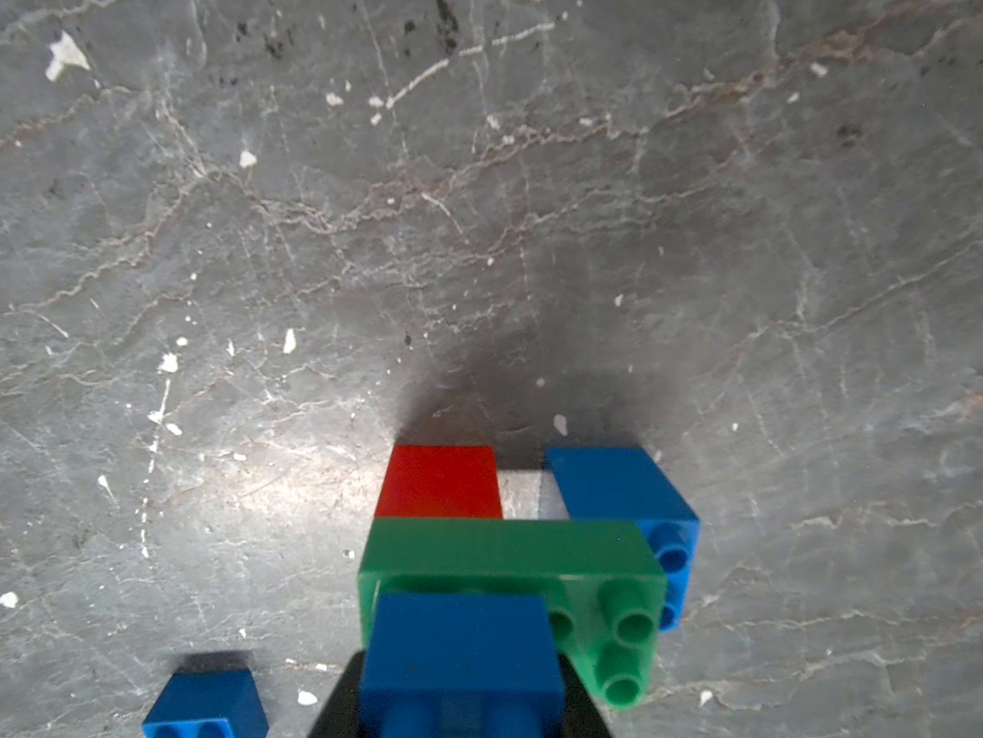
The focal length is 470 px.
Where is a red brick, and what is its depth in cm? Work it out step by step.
Pixel: (440, 480)
Edges: (383, 482), (497, 482)
Span in pixels = 497 - 383 = 114 px
Physical span ~ 3.2 cm
Distance from the camera = focal length * physical span / span in pixels = 470 * 3.2 / 114 = 13.2 cm
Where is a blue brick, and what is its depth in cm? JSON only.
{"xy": [460, 632], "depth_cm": 8.1}
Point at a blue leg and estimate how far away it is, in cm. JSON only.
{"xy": [614, 484], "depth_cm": 13.2}
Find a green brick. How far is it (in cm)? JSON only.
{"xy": [506, 549], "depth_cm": 9.8}
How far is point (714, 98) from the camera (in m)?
0.117
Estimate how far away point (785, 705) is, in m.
0.186
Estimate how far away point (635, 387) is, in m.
0.142
